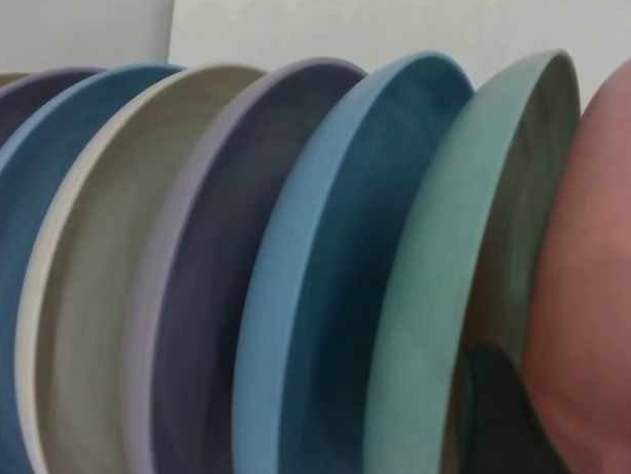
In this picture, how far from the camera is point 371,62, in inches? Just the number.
14.2

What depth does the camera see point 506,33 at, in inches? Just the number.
13.0

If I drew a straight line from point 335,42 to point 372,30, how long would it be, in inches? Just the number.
0.9

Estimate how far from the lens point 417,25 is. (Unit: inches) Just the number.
13.8

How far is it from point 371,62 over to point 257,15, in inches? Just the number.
3.3

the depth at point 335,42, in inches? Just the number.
14.6

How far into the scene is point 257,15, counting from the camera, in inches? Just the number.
15.5

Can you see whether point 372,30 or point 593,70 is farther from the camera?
point 372,30

